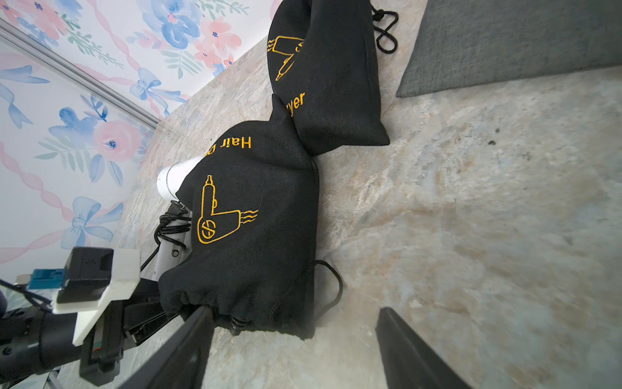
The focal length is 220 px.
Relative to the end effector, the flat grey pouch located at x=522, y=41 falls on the right.
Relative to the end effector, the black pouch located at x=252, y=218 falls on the left.
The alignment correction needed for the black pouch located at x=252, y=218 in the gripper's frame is 49 millimetres left and 35 millimetres down.
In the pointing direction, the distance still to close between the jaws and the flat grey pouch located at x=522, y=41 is 170 millimetres.
